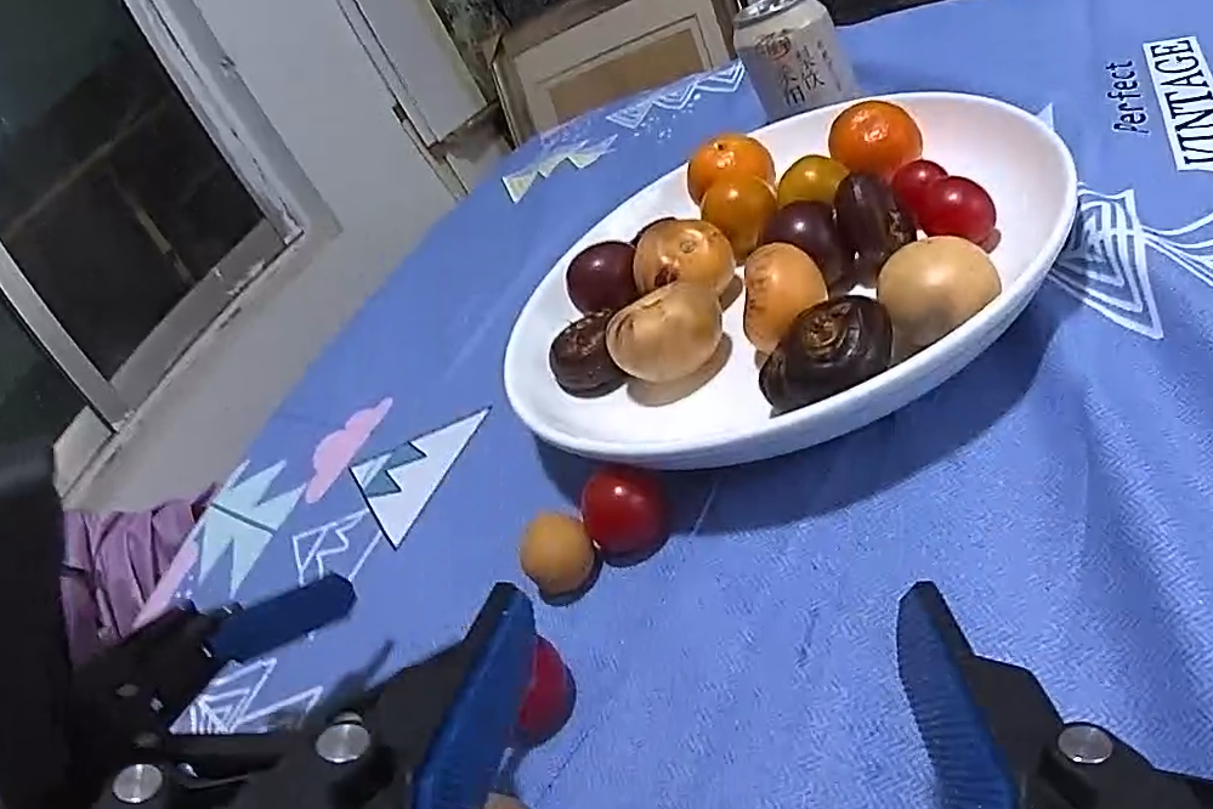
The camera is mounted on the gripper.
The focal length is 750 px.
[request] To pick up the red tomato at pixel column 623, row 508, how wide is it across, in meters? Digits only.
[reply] 0.03
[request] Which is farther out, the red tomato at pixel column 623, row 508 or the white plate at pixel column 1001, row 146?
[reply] white plate
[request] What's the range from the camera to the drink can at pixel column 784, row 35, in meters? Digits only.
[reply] 0.42
